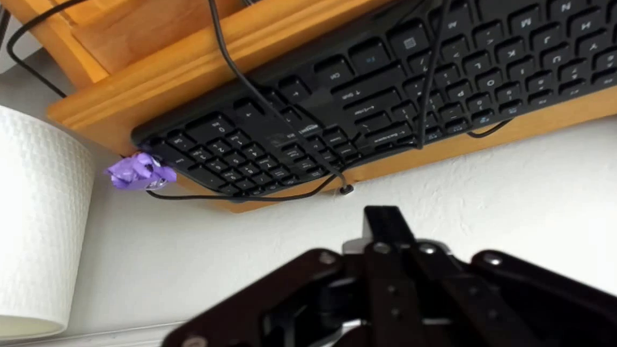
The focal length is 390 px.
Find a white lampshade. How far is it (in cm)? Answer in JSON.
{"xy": [20, 221], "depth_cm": 42.2}
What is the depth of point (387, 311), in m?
0.090
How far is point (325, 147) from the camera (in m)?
0.316
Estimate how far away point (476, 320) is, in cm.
8.7
